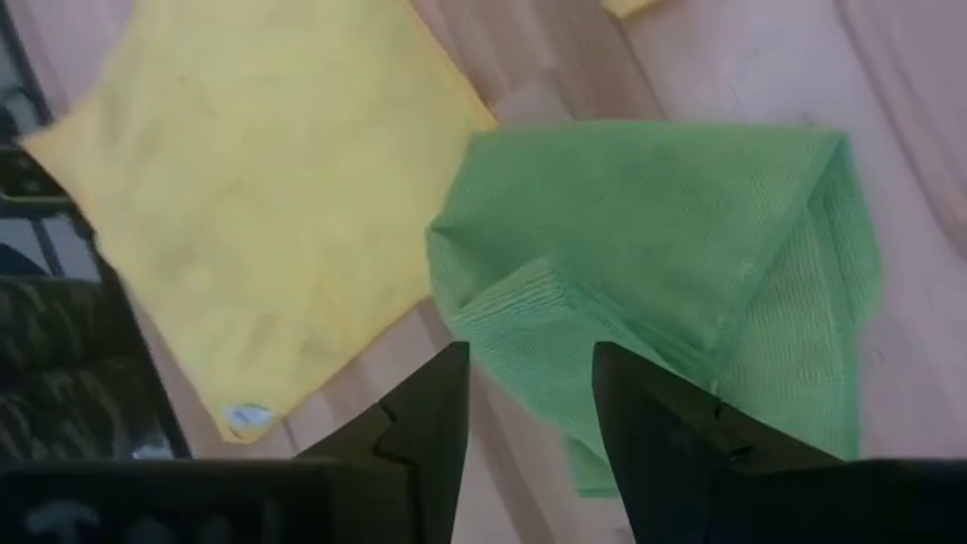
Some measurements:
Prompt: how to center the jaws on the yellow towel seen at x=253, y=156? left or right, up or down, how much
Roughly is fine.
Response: 6 inches left, 1 inch up

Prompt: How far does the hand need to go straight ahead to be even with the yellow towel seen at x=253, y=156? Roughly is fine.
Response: 9 inches

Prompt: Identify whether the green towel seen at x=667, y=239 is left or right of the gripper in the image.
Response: right

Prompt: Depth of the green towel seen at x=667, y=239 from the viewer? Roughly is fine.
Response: 9 inches

